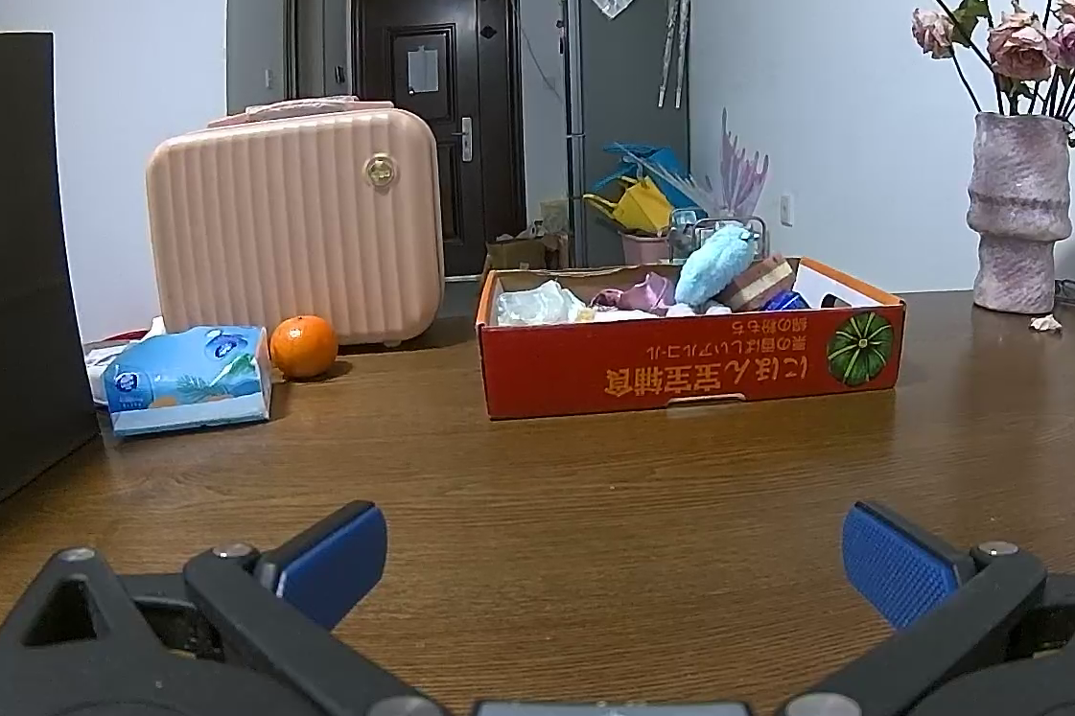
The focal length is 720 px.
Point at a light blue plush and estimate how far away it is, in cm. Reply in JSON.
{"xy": [724, 254], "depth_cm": 59.0}
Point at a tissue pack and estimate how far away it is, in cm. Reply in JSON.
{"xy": [207, 375], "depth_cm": 47.9}
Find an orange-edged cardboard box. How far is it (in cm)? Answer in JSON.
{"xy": [591, 366], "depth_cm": 50.6}
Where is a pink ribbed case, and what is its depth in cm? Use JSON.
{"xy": [297, 215], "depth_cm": 63.4}
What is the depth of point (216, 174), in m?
0.608
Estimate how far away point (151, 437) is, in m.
0.471
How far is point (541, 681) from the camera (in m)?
0.251
